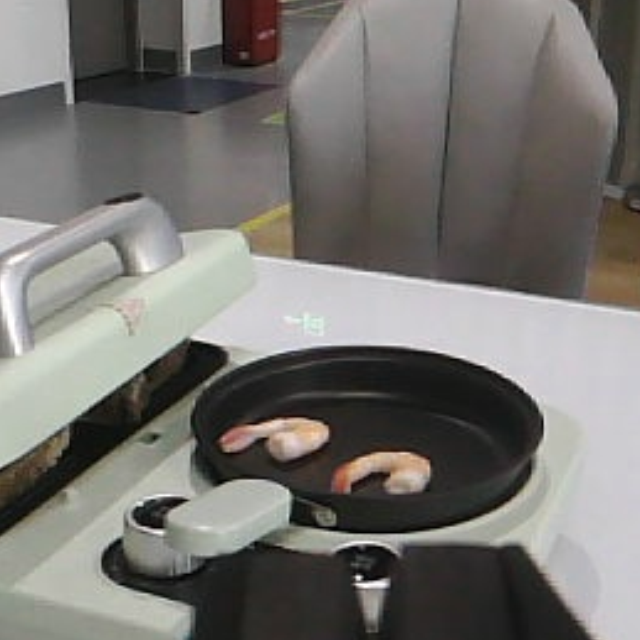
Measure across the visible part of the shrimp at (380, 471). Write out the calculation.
Actual size ≈ 4.3 cm
Endpoints: (334, 471), (431, 471)
Size in pixels = 431 − 334 = 97 px
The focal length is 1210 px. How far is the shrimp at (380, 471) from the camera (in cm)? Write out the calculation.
Distance = focal length × actual size / size in pixels = 1210 × 4.3 / 97 = 53.6 cm
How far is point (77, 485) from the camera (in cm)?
53.7
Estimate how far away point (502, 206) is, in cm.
184.4
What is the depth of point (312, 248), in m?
1.842
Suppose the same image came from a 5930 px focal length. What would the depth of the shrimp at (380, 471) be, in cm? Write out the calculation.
Distance = focal length × actual size / size in pixels = 5930 × 4.3 / 97 = 262.9 cm
